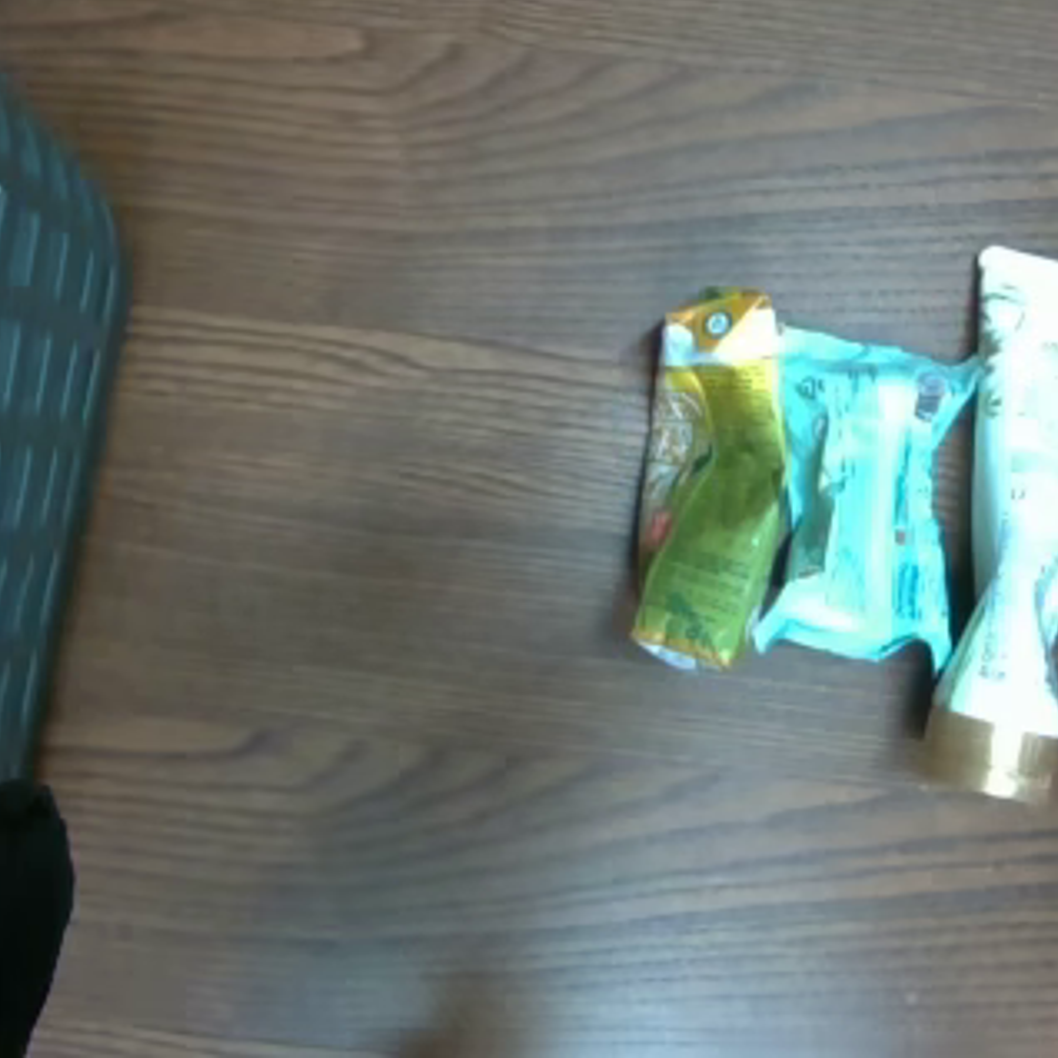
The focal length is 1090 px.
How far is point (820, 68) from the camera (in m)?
0.446
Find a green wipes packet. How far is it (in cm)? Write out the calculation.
Pixel: (873, 397)
Edge pixels: (849, 656), (882, 346)
Size in the image = √((882 − 849)² + (656 − 346)²) = 312 px
True size ≈ 12.2 cm
Depth = focal length × true size / size in the image = 1090 × 12.2 / 312 = 42.6 cm
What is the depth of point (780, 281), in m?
0.442
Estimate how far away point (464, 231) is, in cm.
43.9
